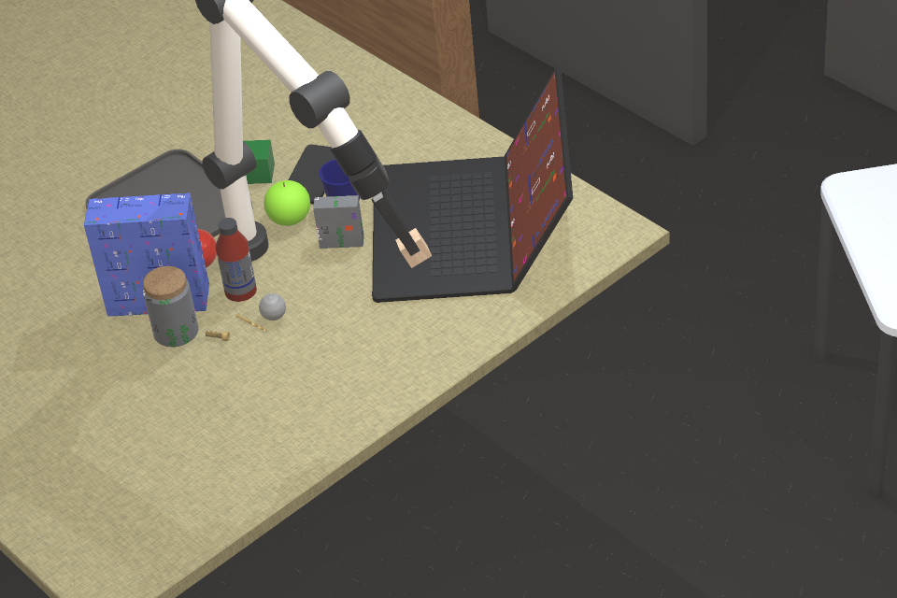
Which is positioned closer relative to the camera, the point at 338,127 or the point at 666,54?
the point at 338,127

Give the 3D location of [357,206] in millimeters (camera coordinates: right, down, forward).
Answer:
(-153, -156, 3506)

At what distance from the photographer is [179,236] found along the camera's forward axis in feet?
11.046

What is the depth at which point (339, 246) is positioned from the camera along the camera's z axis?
11.700 ft

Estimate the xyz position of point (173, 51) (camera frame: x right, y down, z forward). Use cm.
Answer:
(-53.2, -47.8, 403.3)

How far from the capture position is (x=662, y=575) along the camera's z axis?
3.864m

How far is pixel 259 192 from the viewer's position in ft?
12.132

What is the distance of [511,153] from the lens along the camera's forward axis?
12.008 feet

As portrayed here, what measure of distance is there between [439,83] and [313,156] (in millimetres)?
965

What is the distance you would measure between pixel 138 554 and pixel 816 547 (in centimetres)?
139.1

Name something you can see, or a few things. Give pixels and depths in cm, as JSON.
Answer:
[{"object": "jar", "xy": [170, 306], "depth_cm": 335.3}, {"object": "ball", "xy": [272, 306], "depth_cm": 341.7}]

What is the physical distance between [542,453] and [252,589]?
63.3 centimetres

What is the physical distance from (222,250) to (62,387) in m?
0.341

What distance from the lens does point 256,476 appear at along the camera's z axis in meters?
3.193

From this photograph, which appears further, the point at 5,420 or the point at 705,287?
the point at 705,287

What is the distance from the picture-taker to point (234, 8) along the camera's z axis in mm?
3127

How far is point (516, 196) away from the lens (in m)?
3.563

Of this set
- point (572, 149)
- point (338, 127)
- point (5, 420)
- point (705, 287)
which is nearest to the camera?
point (338, 127)
